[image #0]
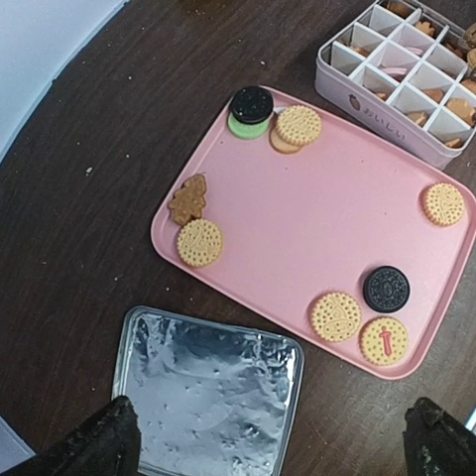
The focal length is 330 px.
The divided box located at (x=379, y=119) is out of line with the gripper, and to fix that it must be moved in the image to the left.
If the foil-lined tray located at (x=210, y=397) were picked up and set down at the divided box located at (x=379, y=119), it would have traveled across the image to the right.
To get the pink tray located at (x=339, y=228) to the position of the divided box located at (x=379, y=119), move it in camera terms 4.6 centimeters to the right, 11.6 centimeters up and 0.6 centimeters back.
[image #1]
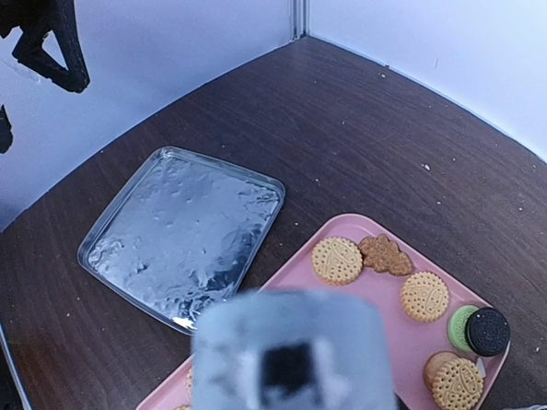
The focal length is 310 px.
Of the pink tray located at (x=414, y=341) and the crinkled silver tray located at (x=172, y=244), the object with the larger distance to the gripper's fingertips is the crinkled silver tray.
